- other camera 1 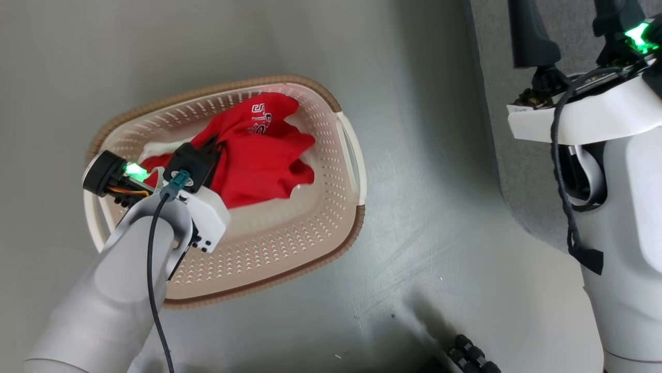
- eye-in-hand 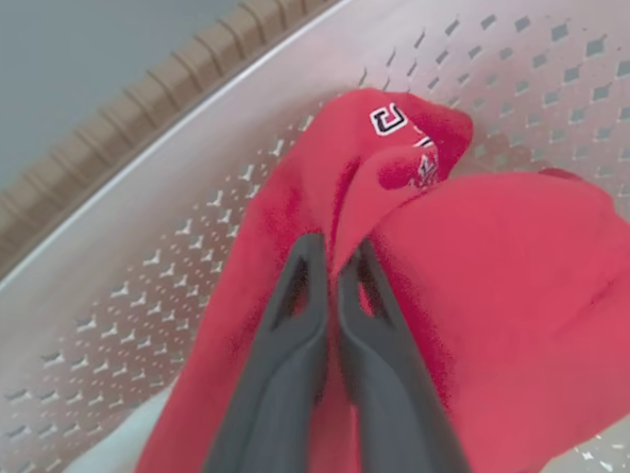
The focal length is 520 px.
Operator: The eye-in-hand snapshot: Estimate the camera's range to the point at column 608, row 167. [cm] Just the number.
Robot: 19.2
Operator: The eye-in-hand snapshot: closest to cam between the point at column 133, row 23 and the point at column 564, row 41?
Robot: point at column 564, row 41
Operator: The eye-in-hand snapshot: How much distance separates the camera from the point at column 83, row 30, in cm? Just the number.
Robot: 28.7
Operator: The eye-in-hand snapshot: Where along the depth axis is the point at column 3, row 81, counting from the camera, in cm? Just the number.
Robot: 27.9
